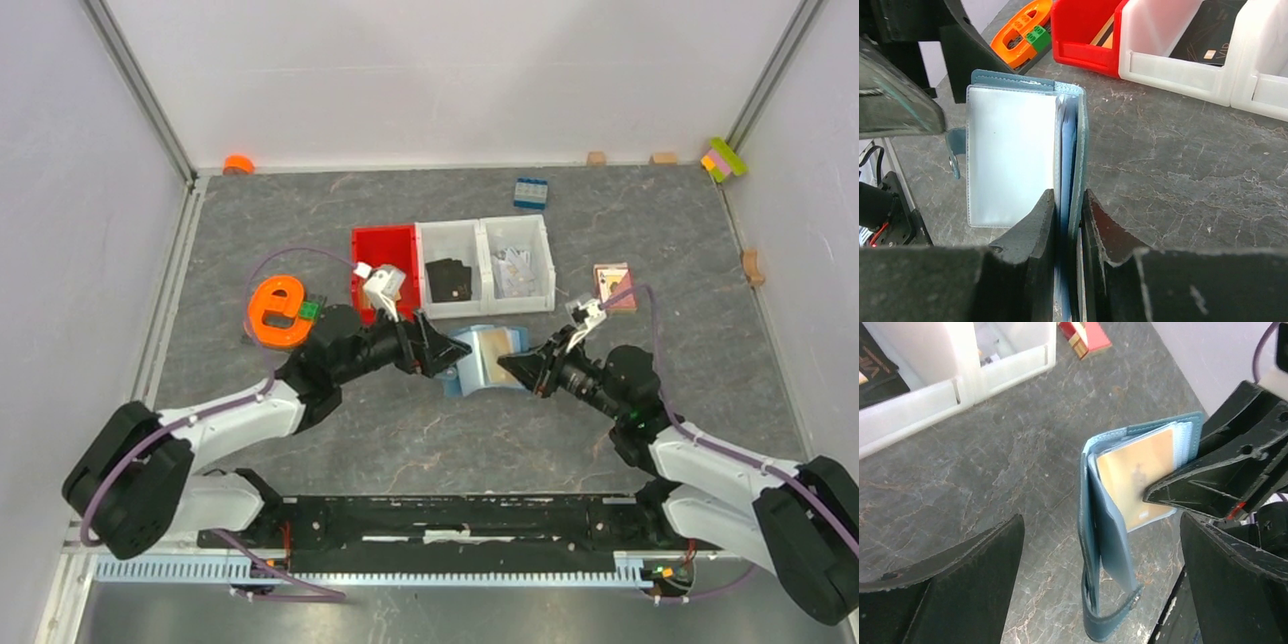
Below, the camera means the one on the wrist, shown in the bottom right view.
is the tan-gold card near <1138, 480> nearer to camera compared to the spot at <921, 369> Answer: yes
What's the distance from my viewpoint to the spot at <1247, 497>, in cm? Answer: 22.1
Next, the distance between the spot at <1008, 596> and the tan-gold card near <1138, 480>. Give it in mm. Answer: 114
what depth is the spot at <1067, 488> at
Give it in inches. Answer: 13.1
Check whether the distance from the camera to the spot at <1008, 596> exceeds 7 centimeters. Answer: yes
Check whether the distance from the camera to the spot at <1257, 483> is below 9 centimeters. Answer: no
